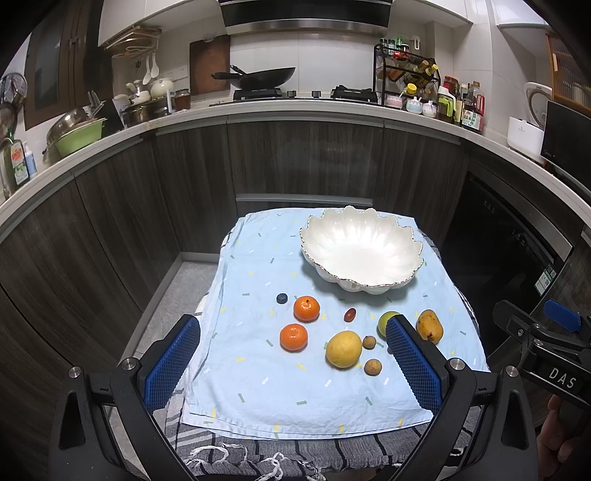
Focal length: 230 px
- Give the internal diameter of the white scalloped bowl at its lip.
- 26.4cm
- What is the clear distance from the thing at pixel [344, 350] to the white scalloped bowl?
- 8.7cm
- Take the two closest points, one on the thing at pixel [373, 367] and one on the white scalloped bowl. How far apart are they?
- 12.1cm
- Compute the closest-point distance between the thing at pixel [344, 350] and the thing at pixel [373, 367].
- 1.7cm
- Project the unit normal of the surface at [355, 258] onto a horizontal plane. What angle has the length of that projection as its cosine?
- 88 deg
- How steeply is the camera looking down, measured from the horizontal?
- 37 deg
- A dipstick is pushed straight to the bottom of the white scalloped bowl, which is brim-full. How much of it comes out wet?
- 5.8cm
